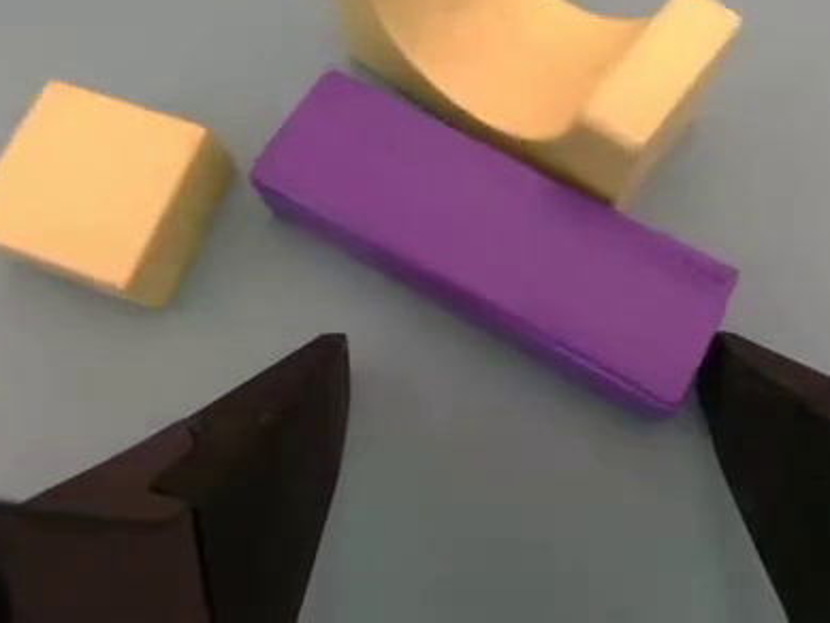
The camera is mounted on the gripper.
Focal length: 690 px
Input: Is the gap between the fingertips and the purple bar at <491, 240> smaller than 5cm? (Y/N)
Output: Y.
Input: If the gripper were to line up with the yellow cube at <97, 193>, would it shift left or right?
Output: Left.
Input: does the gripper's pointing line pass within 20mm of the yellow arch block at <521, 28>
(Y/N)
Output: N.
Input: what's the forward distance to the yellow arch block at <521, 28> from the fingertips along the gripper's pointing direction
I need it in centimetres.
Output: 2.8cm.
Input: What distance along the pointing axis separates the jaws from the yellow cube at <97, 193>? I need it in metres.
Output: 0.009m.
